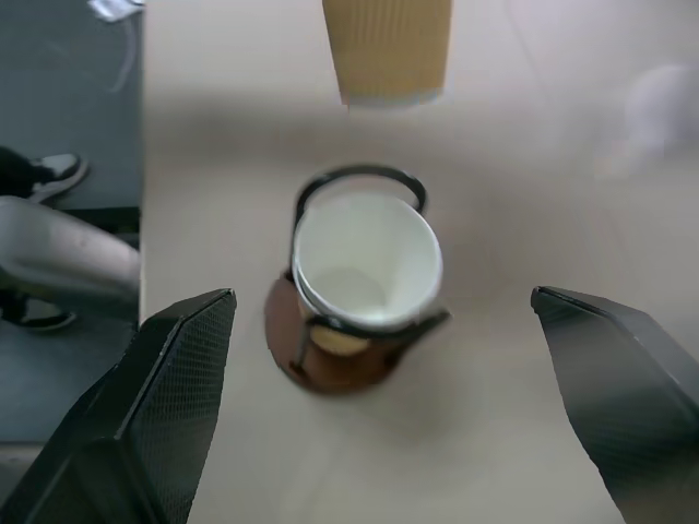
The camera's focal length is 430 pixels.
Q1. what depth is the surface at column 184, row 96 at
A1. About 14.6 in.

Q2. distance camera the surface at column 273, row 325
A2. Somewhere near 11.6 in.

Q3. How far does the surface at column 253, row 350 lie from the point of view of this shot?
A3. 11.3 in.

